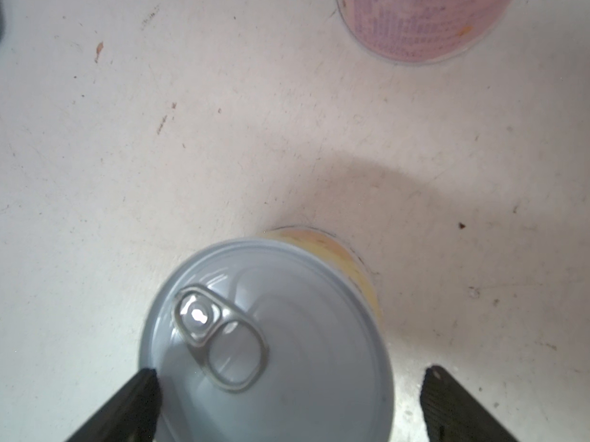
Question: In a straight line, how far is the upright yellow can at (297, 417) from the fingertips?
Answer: 0.8 centimeters

